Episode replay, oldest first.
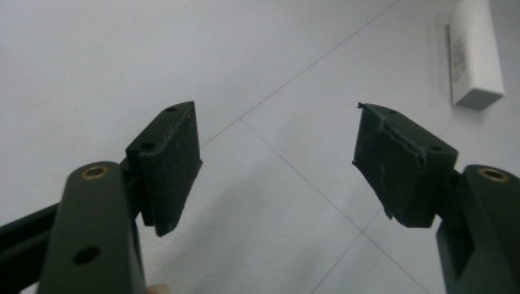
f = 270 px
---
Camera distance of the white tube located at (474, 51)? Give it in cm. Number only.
16.9
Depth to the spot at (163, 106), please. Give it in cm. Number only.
16.5
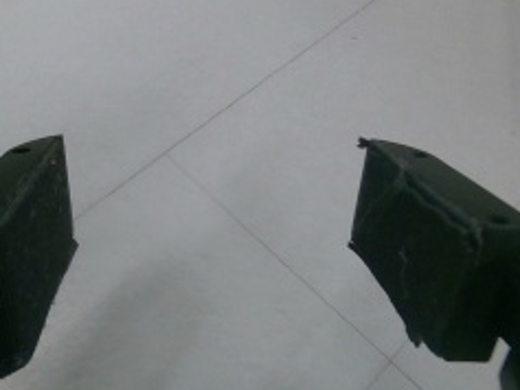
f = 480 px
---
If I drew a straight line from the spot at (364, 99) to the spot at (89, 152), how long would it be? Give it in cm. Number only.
10.2
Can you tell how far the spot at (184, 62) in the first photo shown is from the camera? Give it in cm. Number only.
18.3
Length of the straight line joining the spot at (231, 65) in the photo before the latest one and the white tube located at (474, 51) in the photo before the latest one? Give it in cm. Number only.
15.8
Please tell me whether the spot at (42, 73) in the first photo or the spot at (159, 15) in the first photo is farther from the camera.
spot at (159, 15) in the first photo
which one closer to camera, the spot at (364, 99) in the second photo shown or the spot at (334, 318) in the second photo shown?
spot at (334, 318) in the second photo shown
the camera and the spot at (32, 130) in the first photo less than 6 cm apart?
No
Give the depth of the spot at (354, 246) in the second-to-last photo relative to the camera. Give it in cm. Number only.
13.1
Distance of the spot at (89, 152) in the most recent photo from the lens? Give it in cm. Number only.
15.2
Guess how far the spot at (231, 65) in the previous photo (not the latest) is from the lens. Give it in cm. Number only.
18.3
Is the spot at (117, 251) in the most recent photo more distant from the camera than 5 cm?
Yes
